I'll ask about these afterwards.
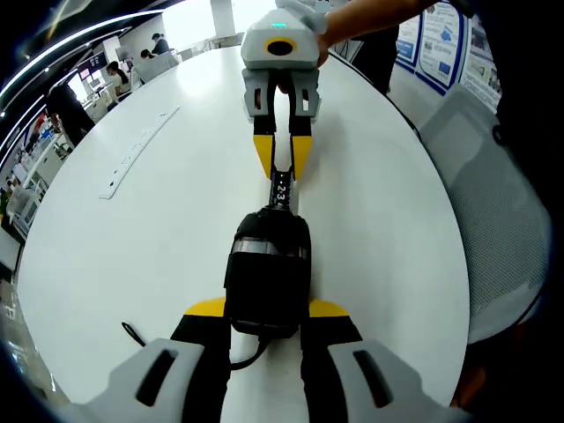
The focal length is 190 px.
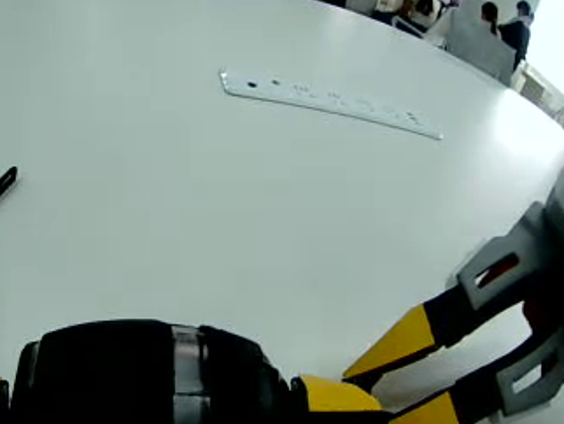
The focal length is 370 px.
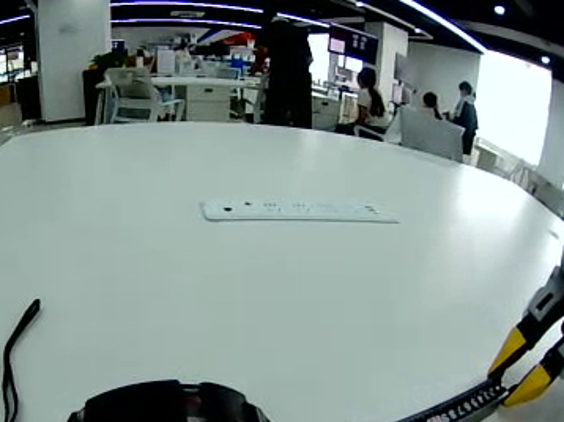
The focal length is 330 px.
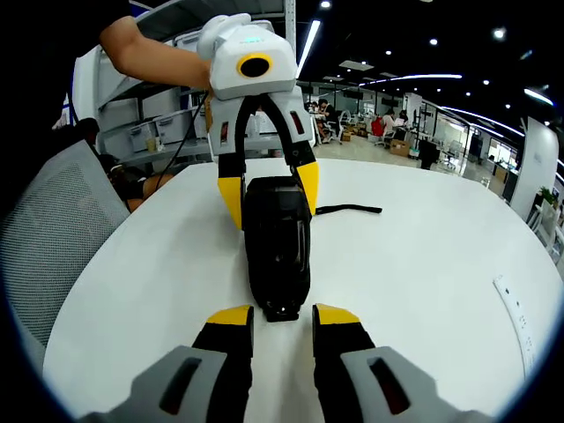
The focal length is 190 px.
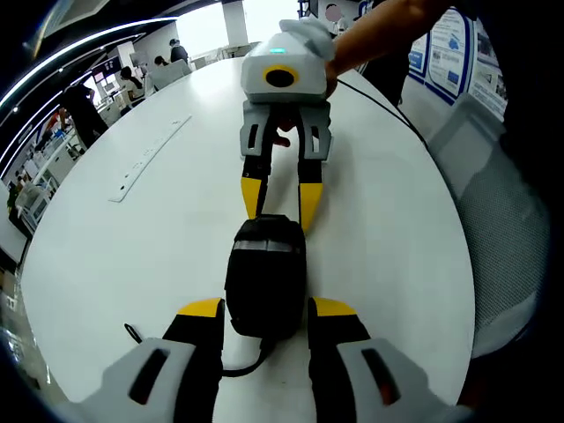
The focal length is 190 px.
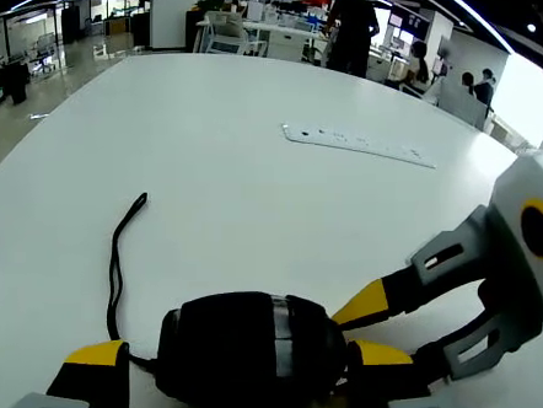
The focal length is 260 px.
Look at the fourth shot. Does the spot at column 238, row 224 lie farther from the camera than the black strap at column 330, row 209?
No.
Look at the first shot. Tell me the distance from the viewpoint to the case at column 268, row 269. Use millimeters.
85
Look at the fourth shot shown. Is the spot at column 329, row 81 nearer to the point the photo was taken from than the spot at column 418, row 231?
No.
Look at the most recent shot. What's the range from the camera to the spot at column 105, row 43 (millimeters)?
3729
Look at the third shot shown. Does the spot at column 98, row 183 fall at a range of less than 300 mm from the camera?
No.
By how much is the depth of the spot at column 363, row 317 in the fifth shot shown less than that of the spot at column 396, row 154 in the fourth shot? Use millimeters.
3543
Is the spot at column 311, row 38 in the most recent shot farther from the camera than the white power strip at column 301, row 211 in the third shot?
Yes.
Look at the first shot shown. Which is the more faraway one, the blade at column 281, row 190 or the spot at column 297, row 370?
blade at column 281, row 190
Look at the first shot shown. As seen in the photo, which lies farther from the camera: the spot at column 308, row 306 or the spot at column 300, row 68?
spot at column 300, row 68
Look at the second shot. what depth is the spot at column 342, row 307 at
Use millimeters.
212
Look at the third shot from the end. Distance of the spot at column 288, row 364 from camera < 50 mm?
No.
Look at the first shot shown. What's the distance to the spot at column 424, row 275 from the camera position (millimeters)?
152
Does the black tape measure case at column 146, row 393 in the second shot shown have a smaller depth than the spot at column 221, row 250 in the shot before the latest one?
Yes.
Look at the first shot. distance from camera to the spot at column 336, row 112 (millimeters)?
321
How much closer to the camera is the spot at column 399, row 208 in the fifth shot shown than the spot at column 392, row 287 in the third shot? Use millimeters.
125
